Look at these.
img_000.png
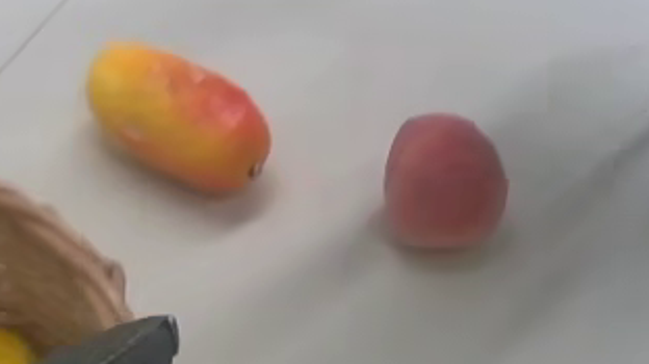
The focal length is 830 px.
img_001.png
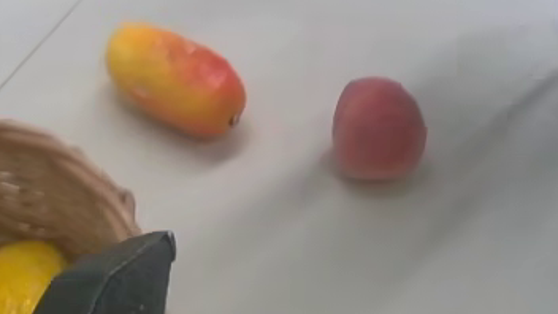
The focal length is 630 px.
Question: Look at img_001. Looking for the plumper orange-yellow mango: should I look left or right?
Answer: left

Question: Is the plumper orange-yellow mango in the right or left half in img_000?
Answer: left

